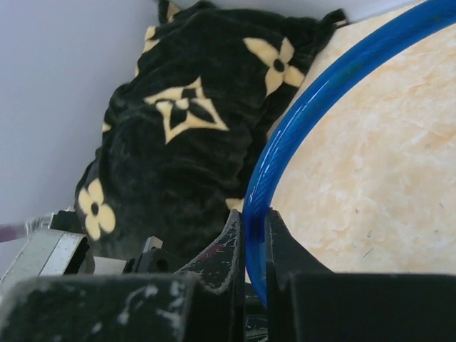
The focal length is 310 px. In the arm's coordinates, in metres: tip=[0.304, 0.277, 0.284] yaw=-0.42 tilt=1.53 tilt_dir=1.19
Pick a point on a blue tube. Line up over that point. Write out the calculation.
Blue tube: at (427, 18)
Spot straight below the gripper: (438, 312)
Offset right in the picture ≈ 0.095 m (measured in the arm's xy plane; from this camera angle, the point appears left of the landing spot)
Offset up in the picture ≈ 0.022 m
Picture right, in the arm's axes = (cos(yaw), sin(yaw)) = (cos(-0.42), sin(-0.42)) = (0.913, -0.408)
Picture up, in the arm's axes = (-sin(yaw), cos(yaw)) = (0.408, 0.913)
Move = offset right · picture right + offset up · picture up = 0.095 · (0.913, -0.408) + 0.022 · (0.408, 0.913) = (0.096, -0.019) m
New position = tip + move = (0.304, 0.277) + (0.096, -0.019) = (0.400, 0.258) m
Length of the move = √(0.096² + (-0.019)²) = 0.098 m
Already lined up (within 0.02 m)? 0.098 ≥ 0.02, so no
